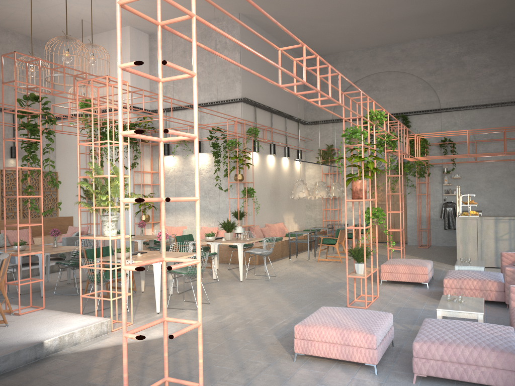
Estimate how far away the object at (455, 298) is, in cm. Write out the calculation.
Opposite edges: (447, 298), (463, 298)
Physical span ~ 21.0 cm
Span in pixels = 463 - 447 = 16 px
Focal length ~ 450 px
Depth = focal length * physical span / span in pixels = 450 * 21.0 / 16 = 590.6 cm
